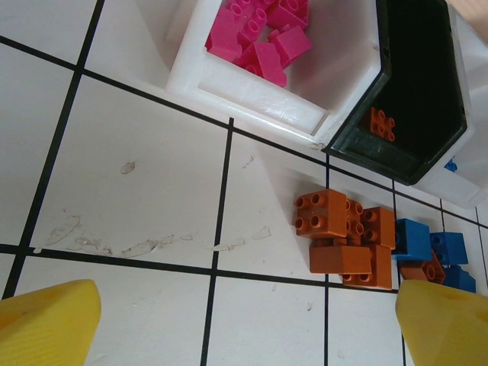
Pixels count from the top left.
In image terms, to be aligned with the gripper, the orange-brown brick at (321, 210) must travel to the left.
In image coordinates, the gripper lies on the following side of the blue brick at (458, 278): left.
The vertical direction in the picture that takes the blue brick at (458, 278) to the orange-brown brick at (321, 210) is up.
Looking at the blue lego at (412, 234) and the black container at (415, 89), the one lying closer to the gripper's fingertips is the blue lego.
